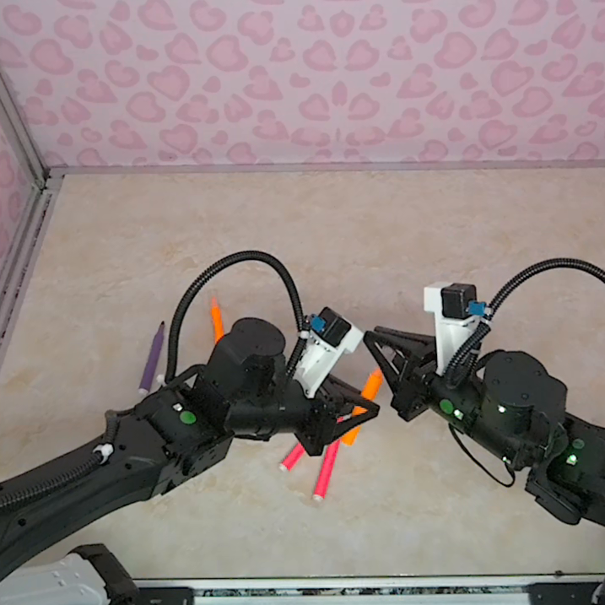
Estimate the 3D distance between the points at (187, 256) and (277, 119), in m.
0.31
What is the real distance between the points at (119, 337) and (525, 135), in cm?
82.8
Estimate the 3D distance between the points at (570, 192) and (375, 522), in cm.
71.4
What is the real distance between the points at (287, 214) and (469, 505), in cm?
56.6
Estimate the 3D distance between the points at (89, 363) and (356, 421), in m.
0.46
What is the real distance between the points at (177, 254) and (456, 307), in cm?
60.2
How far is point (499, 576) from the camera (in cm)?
79.8
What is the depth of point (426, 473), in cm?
86.4
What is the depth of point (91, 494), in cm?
50.7
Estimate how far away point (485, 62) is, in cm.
109.0
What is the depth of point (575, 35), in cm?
105.0
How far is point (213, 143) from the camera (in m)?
1.23
